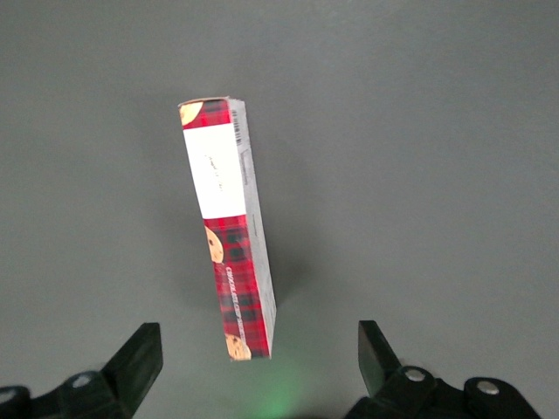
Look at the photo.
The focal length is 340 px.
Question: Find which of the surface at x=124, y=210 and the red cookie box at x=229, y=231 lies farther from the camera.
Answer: the surface at x=124, y=210

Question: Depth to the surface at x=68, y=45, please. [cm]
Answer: 34.6 centimetres

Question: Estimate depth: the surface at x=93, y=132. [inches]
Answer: 14.6 inches

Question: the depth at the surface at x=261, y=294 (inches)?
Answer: 12.7 inches

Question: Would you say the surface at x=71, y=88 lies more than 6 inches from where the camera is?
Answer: yes

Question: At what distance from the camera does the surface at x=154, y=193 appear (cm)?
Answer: 38.7 centimetres

